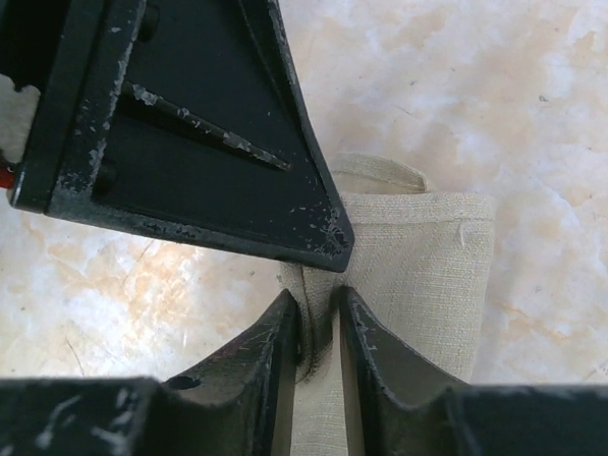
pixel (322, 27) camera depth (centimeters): 24
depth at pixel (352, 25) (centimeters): 24
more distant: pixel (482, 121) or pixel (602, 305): pixel (482, 121)
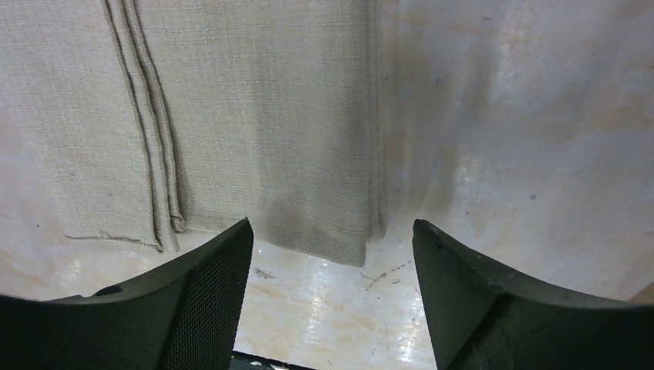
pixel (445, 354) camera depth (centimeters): 11
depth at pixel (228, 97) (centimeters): 14
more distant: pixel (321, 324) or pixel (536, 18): pixel (321, 324)
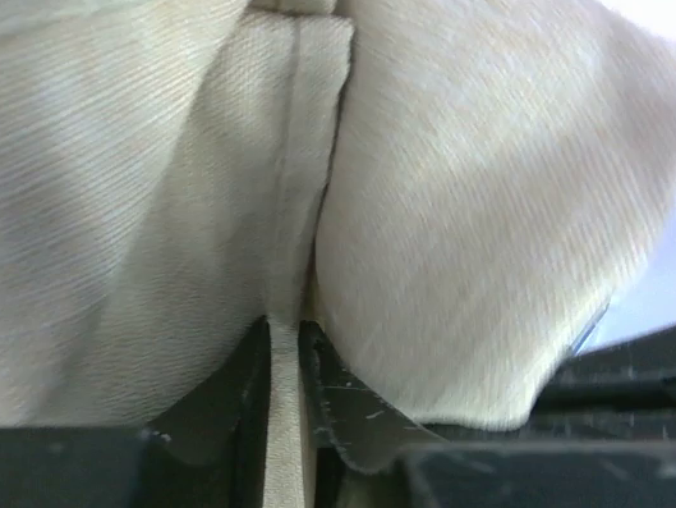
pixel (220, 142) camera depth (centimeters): 10
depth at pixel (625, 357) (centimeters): 12
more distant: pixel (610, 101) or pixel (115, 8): pixel (610, 101)
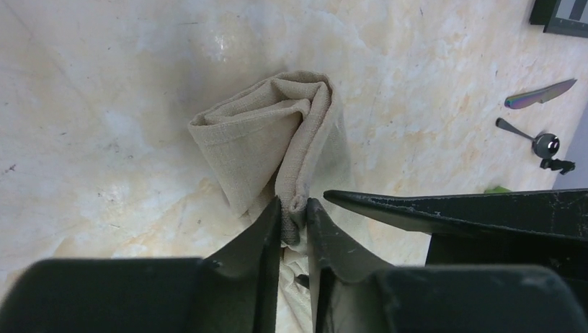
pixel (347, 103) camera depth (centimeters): 22
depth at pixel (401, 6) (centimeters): 22
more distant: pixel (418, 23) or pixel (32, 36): pixel (418, 23)
